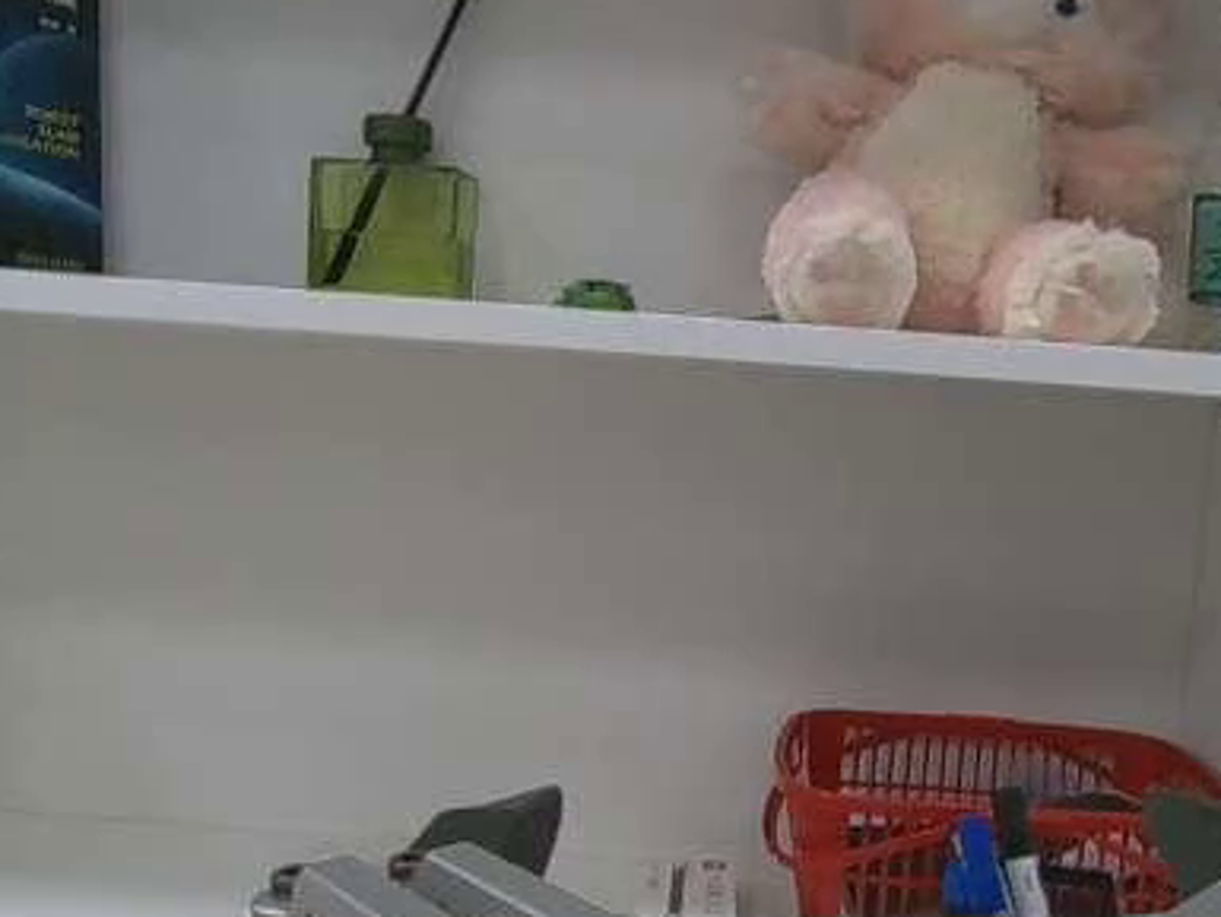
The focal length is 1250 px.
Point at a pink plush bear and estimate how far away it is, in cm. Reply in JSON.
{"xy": [981, 191], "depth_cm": 63.6}
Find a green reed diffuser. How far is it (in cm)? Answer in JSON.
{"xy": [388, 214], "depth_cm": 73.4}
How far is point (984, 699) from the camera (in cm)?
79.9
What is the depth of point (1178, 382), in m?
0.534
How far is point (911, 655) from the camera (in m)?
0.797
